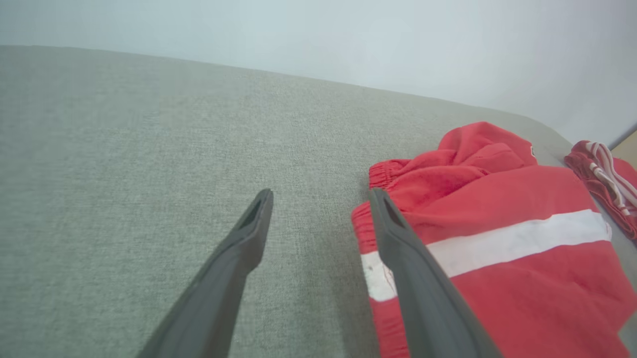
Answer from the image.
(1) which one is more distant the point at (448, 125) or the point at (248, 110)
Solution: point at (448, 125)
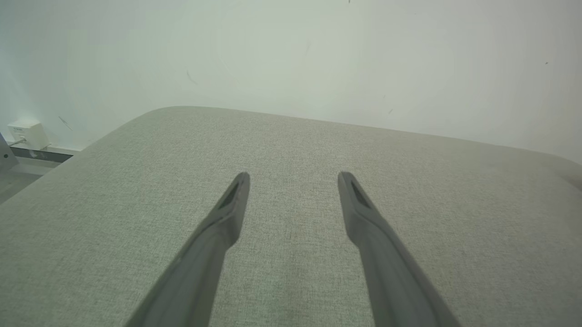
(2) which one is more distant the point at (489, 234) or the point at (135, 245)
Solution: point at (489, 234)
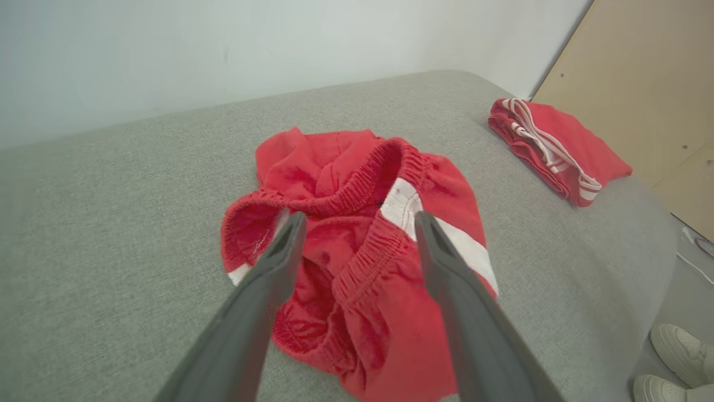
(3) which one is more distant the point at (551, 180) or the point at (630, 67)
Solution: point at (630, 67)
